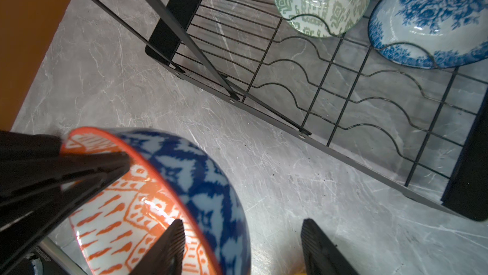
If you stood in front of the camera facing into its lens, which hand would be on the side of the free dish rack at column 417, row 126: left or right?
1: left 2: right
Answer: 1
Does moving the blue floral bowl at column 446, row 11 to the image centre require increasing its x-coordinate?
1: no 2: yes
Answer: 1
